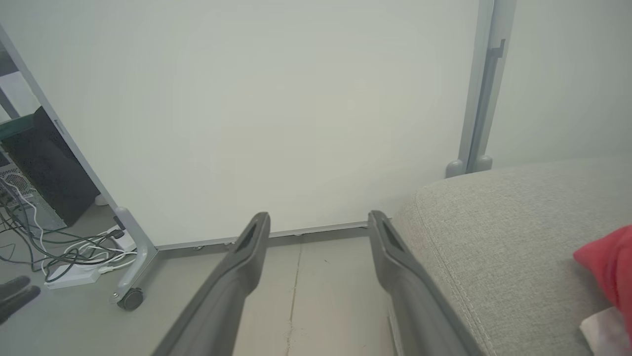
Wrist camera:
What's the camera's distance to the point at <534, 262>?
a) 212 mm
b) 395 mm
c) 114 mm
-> a
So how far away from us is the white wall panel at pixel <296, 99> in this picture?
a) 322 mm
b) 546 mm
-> b
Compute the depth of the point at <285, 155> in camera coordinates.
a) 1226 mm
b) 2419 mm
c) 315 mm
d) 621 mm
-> d
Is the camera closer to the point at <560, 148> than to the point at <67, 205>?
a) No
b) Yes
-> b
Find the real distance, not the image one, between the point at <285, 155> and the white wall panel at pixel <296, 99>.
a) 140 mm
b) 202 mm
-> a
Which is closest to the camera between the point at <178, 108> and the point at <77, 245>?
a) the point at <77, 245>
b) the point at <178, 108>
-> b
